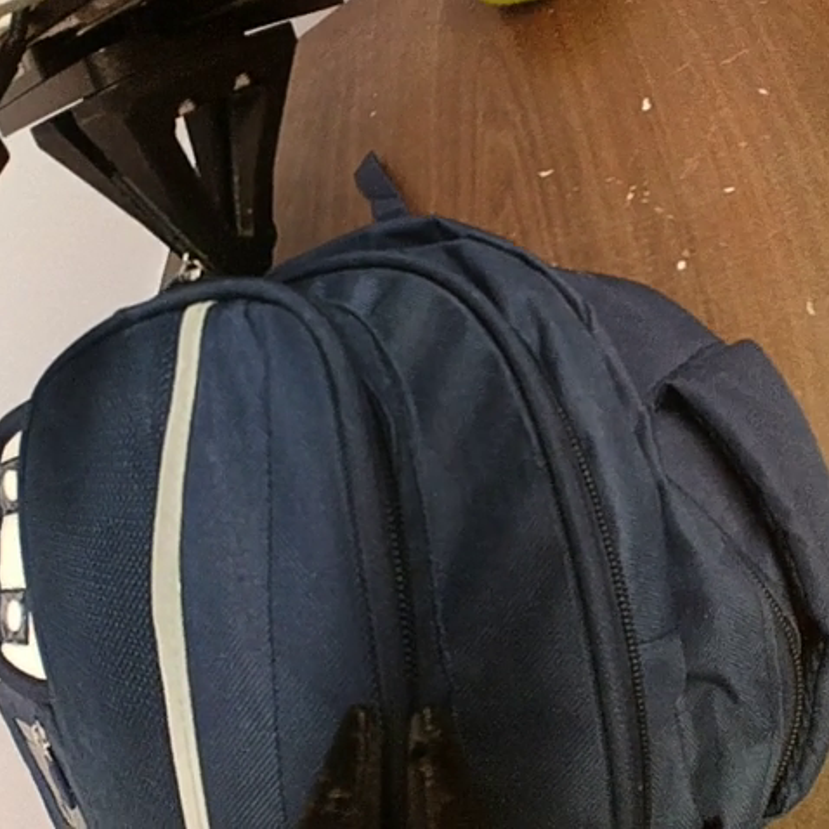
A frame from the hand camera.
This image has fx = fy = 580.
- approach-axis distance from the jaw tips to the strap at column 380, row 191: 347 millimetres
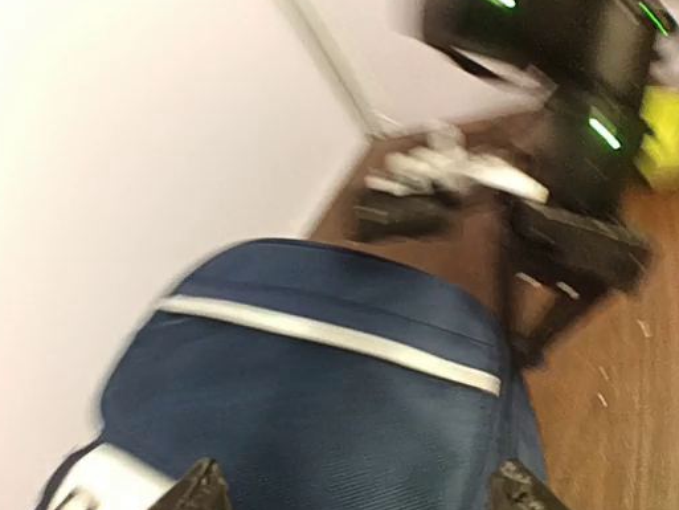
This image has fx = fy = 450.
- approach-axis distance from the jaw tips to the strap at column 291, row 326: 134 millimetres
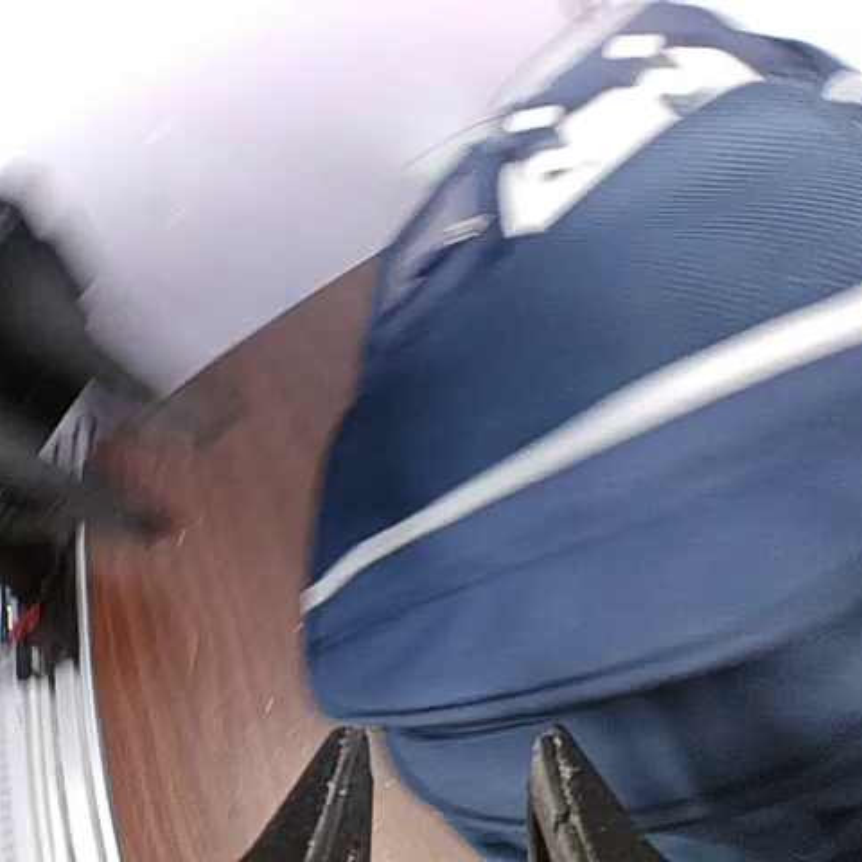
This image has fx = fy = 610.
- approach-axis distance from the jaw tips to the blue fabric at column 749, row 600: 15 millimetres
